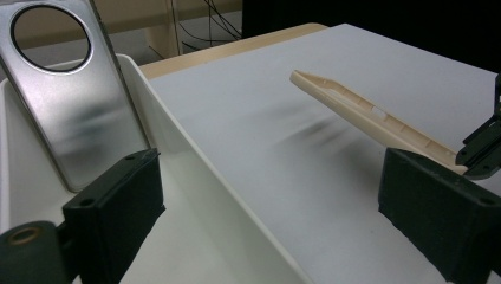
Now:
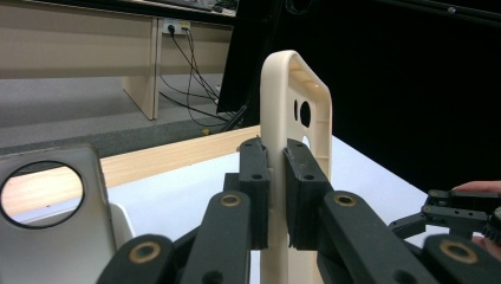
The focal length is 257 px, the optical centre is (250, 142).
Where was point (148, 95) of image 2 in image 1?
[172, 44]
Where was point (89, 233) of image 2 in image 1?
[103, 81]
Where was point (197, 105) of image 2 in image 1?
hidden
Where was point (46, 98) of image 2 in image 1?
hidden
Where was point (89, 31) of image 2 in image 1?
out of view
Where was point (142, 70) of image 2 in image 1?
[161, 18]
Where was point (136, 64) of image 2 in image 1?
[154, 12]
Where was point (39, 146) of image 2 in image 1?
hidden
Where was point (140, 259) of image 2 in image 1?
on the gripper
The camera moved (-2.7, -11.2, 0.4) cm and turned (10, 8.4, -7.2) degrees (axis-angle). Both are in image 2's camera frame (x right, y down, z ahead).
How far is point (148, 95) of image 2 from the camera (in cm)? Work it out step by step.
Same point in image 1: (172, 44)
Lens distortion: small
Without the rotation = (172, 44) rotated by (-10, -8.4, 7.2) degrees = (145, 78)
Disparity in y = 78 - 95 = -17 px
Pixels from centre = 78 - 142 = -64 px
Depth = (focal length * move down - pixels from centre * move ahead) / disparity = (257 * (-11.2) - (-64) * 0.4) / (-17) = (-2878.4 - (-25.6)) / (-17) = -2852.8 / (-17) = 167.8 cm
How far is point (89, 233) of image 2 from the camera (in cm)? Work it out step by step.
Same point in image 1: (103, 81)
Lens distortion: small
Without the rotation = (103, 81) rotated by (-10, -8.4, 7.2) degrees = (61, 102)
Disparity in y = 102 - 233 = -131 px
Pixels from centre = 102 - 142 = -40 px
Depth = (focal length * move down - pixels from centre * move ahead) / disparity = (257 * (-11.2) - (-40) * 0.4) / (-131) = (-2878.4 - (-16)) / (-131) = -2862.4 / (-131) = 21.9 cm
